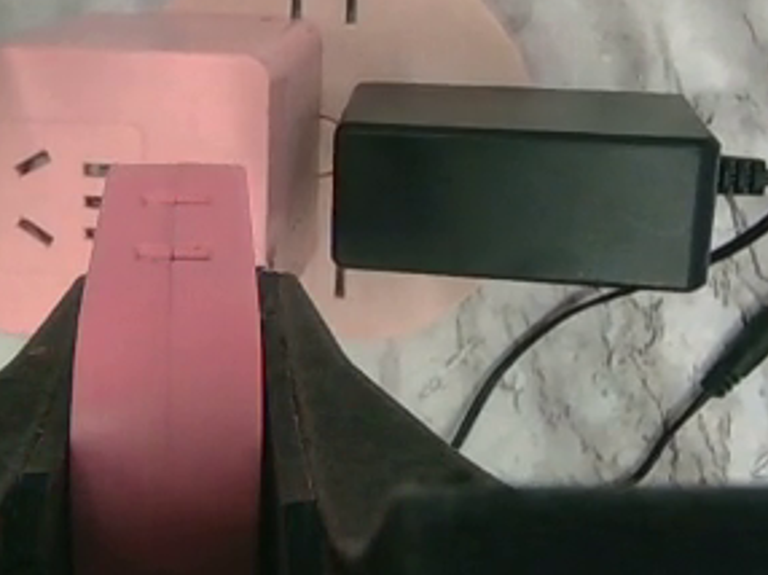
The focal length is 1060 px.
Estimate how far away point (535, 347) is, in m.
0.279
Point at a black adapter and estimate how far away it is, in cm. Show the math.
Position in the image: (498, 184)
Edges: (333, 172), (716, 194)
Size in pixels = √((716 − 333)² + (194 − 172)²) = 384 px
Real size ≈ 7.0 cm
Depth = focal length × real size ÷ size in pixels = 1060 × 7.0 ÷ 384 = 19.3 cm
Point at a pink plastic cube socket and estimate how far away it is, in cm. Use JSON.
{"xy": [76, 98], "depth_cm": 19.7}
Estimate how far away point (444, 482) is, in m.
0.076
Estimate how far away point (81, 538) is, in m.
0.072
